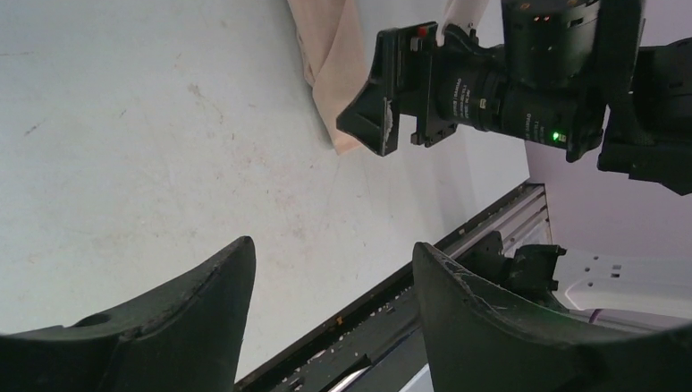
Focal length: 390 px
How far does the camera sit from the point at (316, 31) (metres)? 0.399 m
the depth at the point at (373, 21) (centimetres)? 48.4 cm
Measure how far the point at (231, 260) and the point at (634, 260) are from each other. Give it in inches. 18.7 in
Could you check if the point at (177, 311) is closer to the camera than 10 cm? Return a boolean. true
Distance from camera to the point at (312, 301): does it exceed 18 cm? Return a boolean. true
